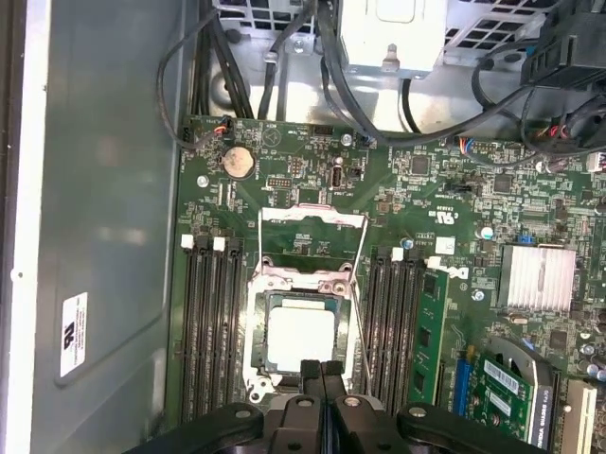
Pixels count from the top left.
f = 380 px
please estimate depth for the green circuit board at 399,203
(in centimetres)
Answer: 26
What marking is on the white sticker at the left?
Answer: It has a black UL-style logo with some small print.
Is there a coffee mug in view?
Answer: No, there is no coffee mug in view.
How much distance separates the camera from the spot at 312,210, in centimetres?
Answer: 25
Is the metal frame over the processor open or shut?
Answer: Open
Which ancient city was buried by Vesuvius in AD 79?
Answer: Pompeii
